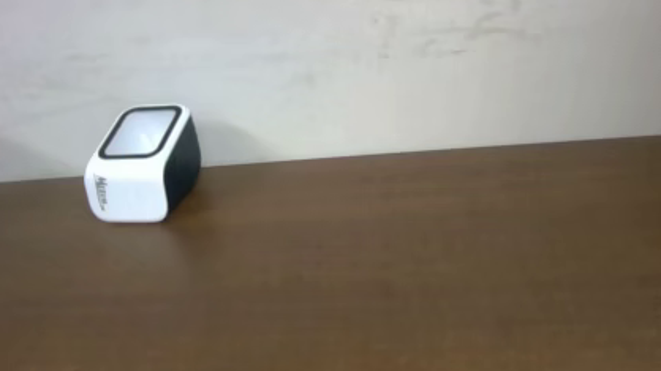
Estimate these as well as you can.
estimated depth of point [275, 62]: 59.3 cm
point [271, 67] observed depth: 59.7 cm
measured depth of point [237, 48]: 59.0 cm
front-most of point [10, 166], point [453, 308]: Point [453, 308]
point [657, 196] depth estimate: 47.1 cm
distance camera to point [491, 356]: 31.8 cm
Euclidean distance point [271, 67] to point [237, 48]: 4.2 cm
